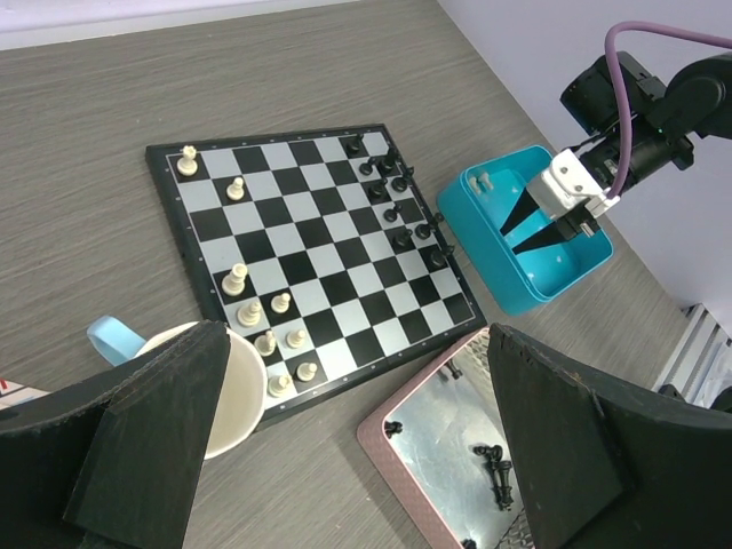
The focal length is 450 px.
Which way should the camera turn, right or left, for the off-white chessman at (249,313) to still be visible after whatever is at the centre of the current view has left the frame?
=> left
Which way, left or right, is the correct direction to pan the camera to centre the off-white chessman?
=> left
